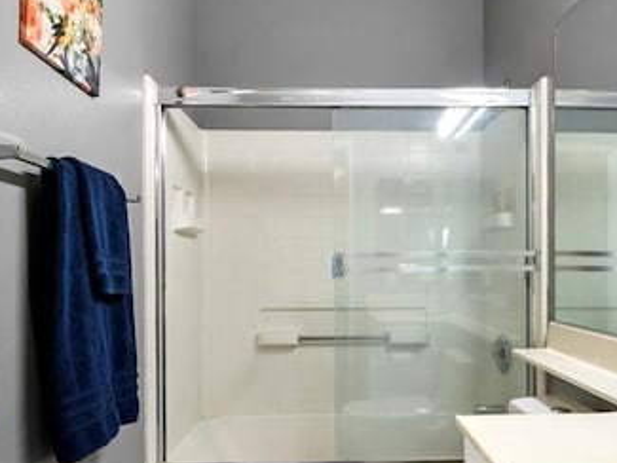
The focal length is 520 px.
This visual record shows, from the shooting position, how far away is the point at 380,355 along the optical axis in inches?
76.4

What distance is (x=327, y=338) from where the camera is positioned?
265 cm

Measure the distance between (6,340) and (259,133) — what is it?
6.11 feet

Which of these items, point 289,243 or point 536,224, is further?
point 289,243

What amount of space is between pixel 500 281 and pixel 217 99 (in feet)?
4.10

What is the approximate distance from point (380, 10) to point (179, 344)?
1.92 m

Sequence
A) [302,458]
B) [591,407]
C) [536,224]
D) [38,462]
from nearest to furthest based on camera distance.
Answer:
[38,462], [591,407], [536,224], [302,458]

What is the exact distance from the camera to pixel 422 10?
2.68 m

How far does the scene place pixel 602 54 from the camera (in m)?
1.43

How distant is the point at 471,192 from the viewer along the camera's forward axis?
6.34 feet

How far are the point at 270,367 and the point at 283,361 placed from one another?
7cm

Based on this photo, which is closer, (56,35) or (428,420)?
(56,35)

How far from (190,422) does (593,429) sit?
6.42ft

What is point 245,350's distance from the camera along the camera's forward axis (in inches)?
106

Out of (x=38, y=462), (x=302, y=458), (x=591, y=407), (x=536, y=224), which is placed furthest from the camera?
(x=302, y=458)

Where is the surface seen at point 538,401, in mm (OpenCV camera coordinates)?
(696, 514, 1479)

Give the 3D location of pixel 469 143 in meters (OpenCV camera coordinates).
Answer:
(0.62, -0.33, 1.95)

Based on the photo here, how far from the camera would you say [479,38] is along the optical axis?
266 centimetres

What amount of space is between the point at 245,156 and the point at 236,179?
0.13m

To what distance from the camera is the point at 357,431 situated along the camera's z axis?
193 cm

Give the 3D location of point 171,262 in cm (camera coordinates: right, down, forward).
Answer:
(-54, 13, 214)

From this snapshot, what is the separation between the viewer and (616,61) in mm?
1360

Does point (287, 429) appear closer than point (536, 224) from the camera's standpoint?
No
